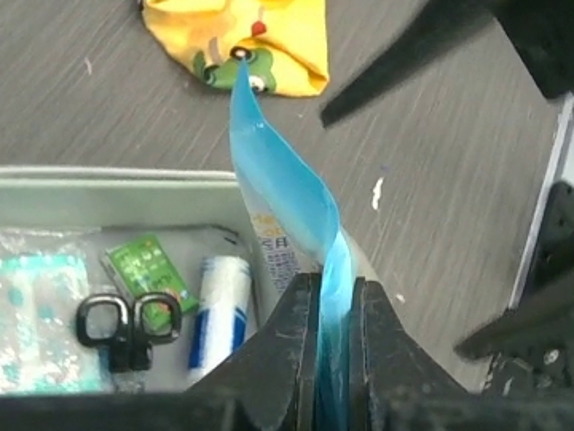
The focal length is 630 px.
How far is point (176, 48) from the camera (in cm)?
48.8
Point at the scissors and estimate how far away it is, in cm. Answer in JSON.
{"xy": [150, 320], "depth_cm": 39.0}
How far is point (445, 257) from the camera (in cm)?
54.3
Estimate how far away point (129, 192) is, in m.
0.368
